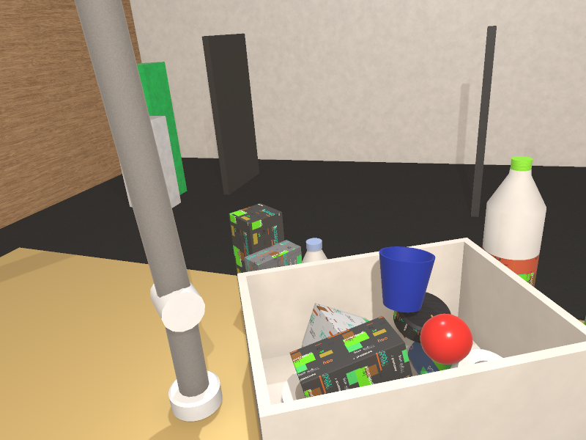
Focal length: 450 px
Compute the depth of pixel column 412, row 344 in camera coordinates. Measure in cm.
About 70.7cm.
Work out how much farther the cup near column 404, row 277 lies from the camera than the box near column 352, row 359 does. Measure in cm.
About 14.3cm.
Between the box near column 352, row 359 and pixel column 541, row 224, what's the distance? Measure in cm.
About 41.6cm.
Compute the depth of pixel column 478, row 250 in camera coordinates. Measure in cm.
About 73.0cm.
Kindly provide the distance between pixel column 396, row 241 and the cup near column 404, row 277. Measure in cm.
About 201.9cm.
